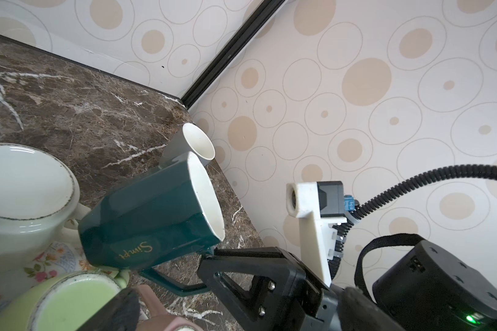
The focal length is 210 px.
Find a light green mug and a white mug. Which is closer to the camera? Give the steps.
Light green mug: at (41, 318), depth ≈ 12.2 cm
White mug: at (12, 190), depth ≈ 15.9 cm
Depths: 12.2 < 15.9
Closer: light green mug
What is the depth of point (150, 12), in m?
0.44
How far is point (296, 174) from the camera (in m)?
0.61
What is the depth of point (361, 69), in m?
0.51
